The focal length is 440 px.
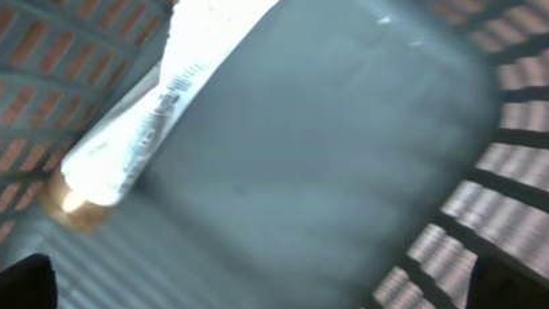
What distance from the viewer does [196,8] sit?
262 millimetres

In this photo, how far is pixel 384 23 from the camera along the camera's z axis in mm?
306

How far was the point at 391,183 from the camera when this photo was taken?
1.034 feet

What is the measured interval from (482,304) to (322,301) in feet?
0.798

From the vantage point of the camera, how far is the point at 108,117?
279 mm

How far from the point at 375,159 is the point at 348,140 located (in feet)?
0.076

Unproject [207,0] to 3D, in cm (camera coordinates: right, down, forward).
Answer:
(-4.2, -9.6, 26.5)

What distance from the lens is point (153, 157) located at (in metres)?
0.323

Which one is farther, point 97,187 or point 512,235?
point 97,187

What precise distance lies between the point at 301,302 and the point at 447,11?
224mm

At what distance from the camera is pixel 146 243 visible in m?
0.329

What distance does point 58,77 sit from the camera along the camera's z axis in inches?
9.59

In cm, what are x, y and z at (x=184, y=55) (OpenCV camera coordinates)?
(-5.6, -6.1, 26.4)

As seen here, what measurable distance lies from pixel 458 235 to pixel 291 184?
0.113 metres

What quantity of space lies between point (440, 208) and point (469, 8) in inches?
5.12

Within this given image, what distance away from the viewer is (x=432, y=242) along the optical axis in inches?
11.27

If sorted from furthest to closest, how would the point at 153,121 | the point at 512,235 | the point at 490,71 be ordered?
the point at 490,71 > the point at 153,121 > the point at 512,235

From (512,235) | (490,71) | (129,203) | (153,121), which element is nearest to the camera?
(512,235)

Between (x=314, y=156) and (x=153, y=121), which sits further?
(x=314, y=156)

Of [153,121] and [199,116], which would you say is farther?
[199,116]

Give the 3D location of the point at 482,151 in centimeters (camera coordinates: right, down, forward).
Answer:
(13.9, -0.3, 29.7)

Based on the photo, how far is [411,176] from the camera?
1.029 feet

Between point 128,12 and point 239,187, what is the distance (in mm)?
143
